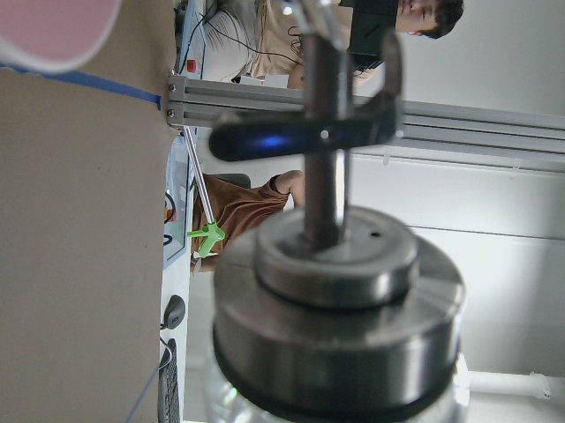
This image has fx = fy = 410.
Question: Please identify which of the point at (8, 211) and the point at (346, 408) is nearest the camera.
Answer: The point at (346, 408) sits closer.

Question: Measure how far the bottle @ (336, 300) and the point at (29, 45) are from each other. Report lengths in centimeters.
Answer: approx 11.2 centimeters

Question: distance camera the bottle @ (336, 300)
Report lengths in centimeters.
Answer: About 14.1 centimeters.

Question: Let me know the depth of the point at (60, 217). Report lengths in centimeters.
Answer: That's 31.2 centimeters.

